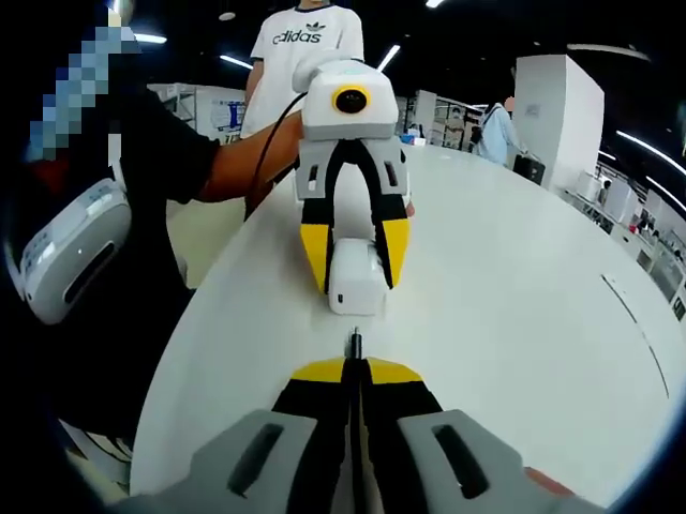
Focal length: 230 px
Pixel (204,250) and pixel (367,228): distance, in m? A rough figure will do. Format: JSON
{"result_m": 1.67}
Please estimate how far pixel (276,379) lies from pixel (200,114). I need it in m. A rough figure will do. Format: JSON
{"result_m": 4.87}
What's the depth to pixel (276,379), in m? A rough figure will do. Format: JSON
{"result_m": 0.11}
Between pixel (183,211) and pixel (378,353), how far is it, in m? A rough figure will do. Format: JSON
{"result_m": 2.85}
